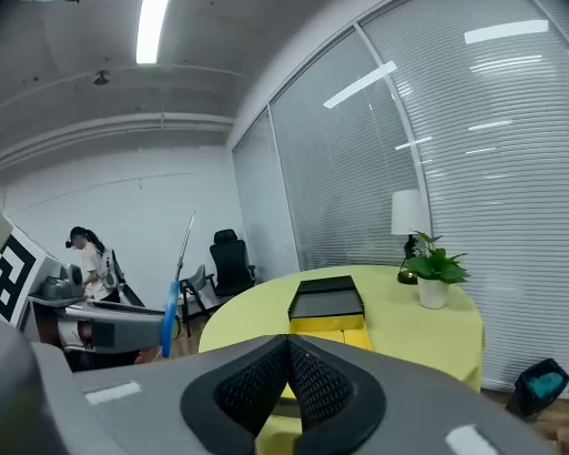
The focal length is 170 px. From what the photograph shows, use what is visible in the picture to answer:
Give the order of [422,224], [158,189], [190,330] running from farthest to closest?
[158,189]
[190,330]
[422,224]

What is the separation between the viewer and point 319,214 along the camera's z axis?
1293mm

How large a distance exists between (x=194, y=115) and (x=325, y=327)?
2619 mm

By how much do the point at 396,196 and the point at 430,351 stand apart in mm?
554

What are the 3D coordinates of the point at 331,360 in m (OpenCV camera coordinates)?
(0.023, 0.066, 0.067)

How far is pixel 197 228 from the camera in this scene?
2.256 meters

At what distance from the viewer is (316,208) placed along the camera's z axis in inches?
51.69

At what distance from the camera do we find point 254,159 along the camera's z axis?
1.970m

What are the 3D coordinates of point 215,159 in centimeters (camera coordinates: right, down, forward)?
(-106.7, -108.1, 247.4)

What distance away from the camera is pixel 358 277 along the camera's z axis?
760 millimetres

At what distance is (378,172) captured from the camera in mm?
885

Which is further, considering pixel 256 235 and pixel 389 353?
pixel 256 235

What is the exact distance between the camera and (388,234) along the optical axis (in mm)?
880

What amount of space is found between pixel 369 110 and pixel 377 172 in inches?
15.34

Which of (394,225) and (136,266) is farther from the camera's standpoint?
(136,266)

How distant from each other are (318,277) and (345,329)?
52.5cm

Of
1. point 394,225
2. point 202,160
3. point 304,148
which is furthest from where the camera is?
point 202,160

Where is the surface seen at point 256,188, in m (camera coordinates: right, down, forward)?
(-0.335, -0.480, 2.015)

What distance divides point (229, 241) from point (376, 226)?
1998 mm

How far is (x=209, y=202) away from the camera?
2362 millimetres

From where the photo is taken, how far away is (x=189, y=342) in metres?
1.466

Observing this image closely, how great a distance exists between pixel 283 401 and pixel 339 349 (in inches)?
8.60

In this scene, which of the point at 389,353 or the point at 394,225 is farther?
the point at 394,225
